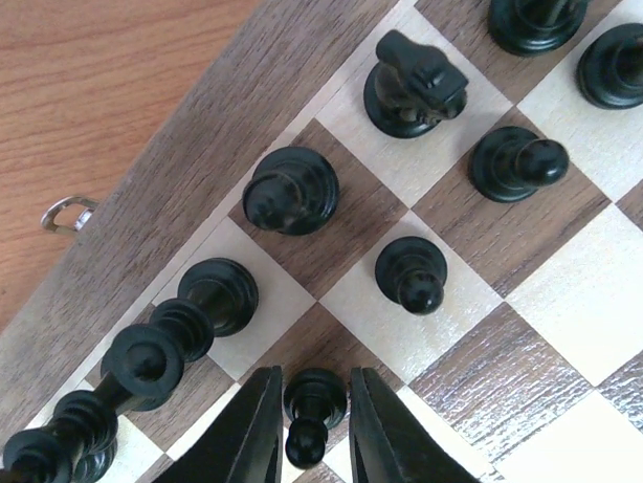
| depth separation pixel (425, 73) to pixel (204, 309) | 21 mm |
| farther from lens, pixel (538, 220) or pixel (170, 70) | Pixel (170, 70) |
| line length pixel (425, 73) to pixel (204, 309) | 58 mm |
